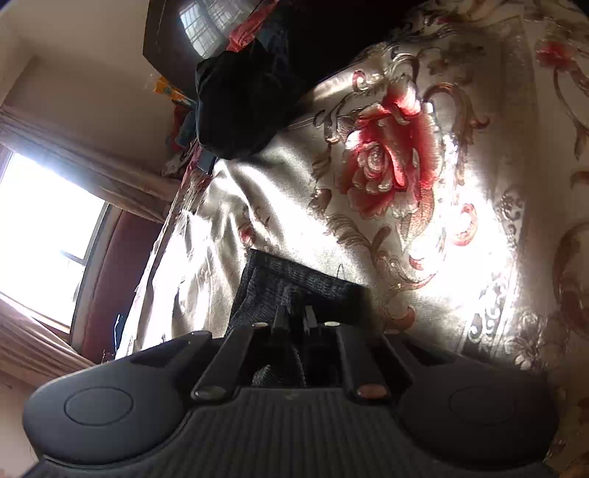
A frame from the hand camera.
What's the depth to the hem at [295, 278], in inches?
~7.3 inches

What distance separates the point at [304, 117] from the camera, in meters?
~0.256 meters

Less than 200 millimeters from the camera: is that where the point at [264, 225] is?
no

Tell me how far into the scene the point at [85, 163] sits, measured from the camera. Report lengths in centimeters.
~156.7 centimeters

